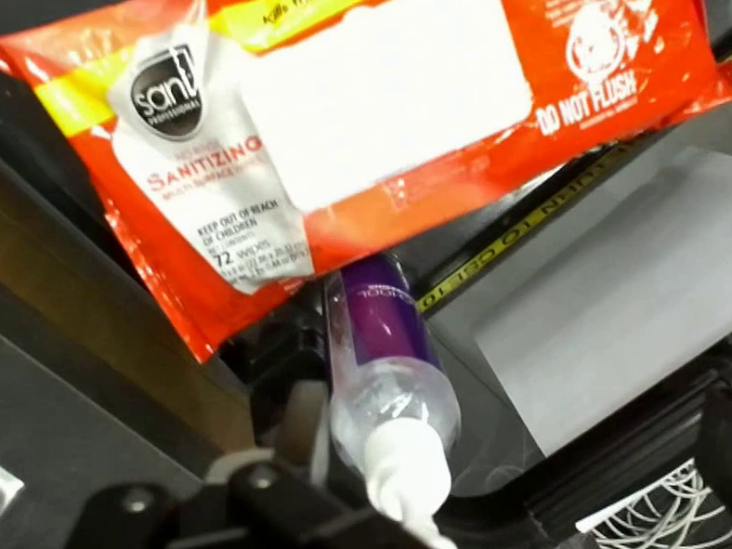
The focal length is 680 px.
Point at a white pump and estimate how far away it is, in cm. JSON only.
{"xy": [406, 461], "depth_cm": 21.0}
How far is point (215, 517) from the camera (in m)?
0.111
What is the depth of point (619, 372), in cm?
38.1
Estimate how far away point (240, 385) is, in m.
0.364
